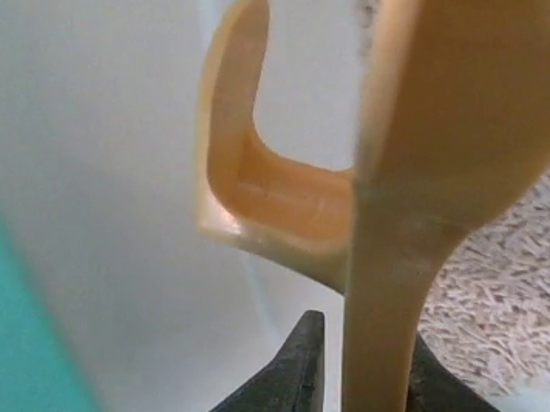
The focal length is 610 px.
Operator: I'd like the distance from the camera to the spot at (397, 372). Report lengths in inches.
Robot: About 3.4 in.
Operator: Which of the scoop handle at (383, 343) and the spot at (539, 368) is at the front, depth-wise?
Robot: The scoop handle at (383, 343).
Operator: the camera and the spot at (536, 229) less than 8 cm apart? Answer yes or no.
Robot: No.
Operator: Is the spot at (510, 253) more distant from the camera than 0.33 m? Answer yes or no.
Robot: No.
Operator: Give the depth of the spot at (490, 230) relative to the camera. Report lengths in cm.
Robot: About 13.5 cm.
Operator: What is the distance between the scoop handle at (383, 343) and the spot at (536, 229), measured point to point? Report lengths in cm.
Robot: About 6.1 cm.
